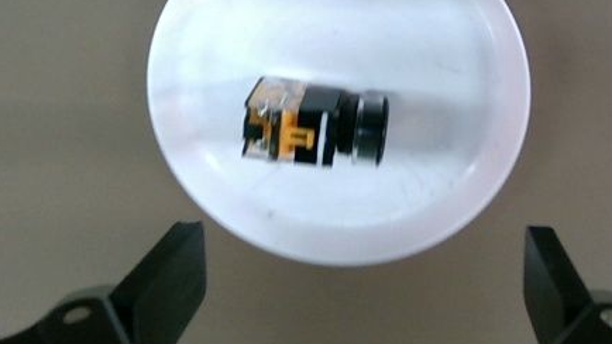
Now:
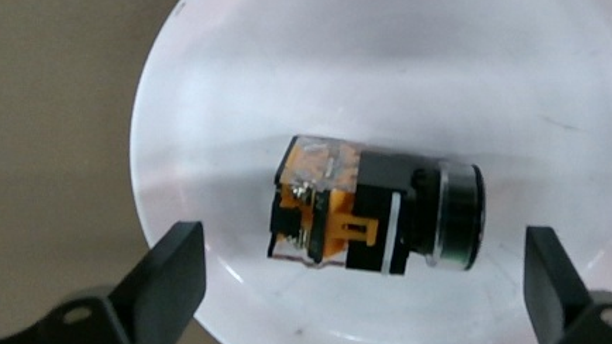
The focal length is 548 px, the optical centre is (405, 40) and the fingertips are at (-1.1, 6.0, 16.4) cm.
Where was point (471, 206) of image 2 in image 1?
[377, 123]
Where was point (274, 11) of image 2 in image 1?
out of view
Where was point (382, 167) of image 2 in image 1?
[319, 97]
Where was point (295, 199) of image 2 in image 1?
[258, 118]
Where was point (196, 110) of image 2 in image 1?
[192, 59]
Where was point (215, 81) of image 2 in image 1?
[204, 39]
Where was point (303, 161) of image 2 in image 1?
[266, 93]
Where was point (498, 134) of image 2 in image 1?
[404, 74]
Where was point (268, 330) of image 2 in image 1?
[249, 213]
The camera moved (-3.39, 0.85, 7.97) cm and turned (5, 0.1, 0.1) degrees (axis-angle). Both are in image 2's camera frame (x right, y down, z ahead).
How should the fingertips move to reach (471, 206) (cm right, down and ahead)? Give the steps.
In image 1: (377, 123)
Lens distortion: small
Corrected for the turn = (377, 123) rotated by (-5, -0.1, -0.1) degrees = (376, 173)
Disparity in x = 376 − 471 = -95 px
Pixels from centre = 376 − 405 = -29 px
Depth = (focal length × move right − pixels from centre × move ahead) ÷ disparity = (548 × (-3.39) − (-29) × 7.97) ÷ (-95) = (-1857.72 − (-231.13)) ÷ (-95) = -1626.59 ÷ (-95) = 17.1 cm
Right of the camera = (x − centre x) × depth ÷ focal length = (471 − 405) × 17.1 ÷ 548 = 2.1 cm
Down from the camera = (y − centre y) × depth ÷ focal length = (206 − 40) × 17.1 ÷ 548 = 5.2 cm
From the fingertips = (right, down, depth) − fingertips = (2.1, 5.2, 17.1) − (-1.1, 6.0, 16.4) = (3.2, -0.8, 0.7) cm
Between the fingers? maybe
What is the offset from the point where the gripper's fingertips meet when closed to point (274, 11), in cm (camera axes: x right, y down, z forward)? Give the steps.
In image 1: out of view, so can't triangulate
Estimated depth ≈ 18.3 cm
Right of the camera = (x − centre x) × depth ÷ focal length = (274 − 405) × 18.3 ÷ 548 = -4.4 cm
Down from the camera = (y − centre y) × depth ÷ focal length = (11 − 40) × 18.3 ÷ 548 = -1.0 cm
From the fingertips = (right, down, depth) − fingertips = (-4.4, -1.0, 18.3) − (-1.1, 6.0, 16.4) = (-3.3, -7.0, 1.9) cm
Between the fingers? no
